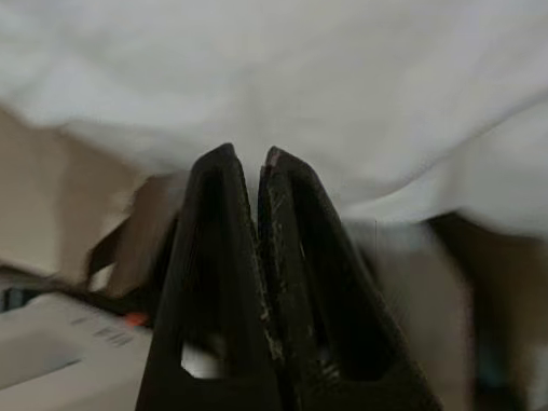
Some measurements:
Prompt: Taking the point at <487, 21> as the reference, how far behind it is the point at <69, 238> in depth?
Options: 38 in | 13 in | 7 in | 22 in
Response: 38 in

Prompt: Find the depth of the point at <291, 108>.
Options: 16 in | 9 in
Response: 16 in

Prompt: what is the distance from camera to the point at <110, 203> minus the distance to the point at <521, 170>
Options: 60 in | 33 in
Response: 33 in

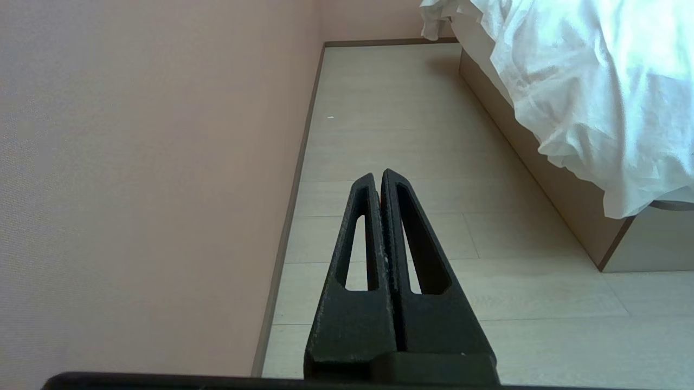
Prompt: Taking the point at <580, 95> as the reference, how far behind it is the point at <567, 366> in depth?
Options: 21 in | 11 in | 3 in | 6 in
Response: 6 in

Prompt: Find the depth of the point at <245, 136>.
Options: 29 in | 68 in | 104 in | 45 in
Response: 29 in

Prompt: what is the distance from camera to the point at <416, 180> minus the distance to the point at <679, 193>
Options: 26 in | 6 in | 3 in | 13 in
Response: 26 in

